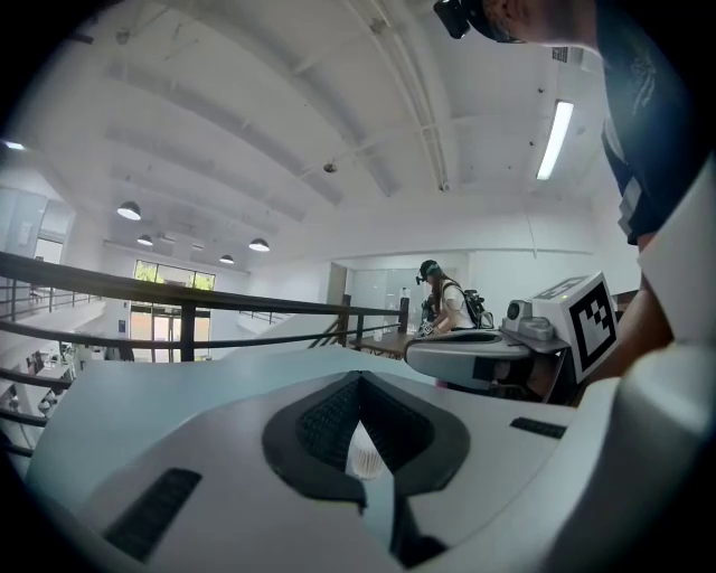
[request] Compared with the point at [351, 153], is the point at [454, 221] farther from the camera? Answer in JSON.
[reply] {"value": true}
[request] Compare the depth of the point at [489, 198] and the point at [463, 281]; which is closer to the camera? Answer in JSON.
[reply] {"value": "point at [489, 198]"}
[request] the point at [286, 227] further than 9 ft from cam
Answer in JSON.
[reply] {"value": true}
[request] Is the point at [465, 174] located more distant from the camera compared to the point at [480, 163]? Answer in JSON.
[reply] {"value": true}
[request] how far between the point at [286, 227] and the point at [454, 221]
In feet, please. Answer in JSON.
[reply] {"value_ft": 15.7}
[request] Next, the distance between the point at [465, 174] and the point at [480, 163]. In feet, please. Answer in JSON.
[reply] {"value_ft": 1.1}
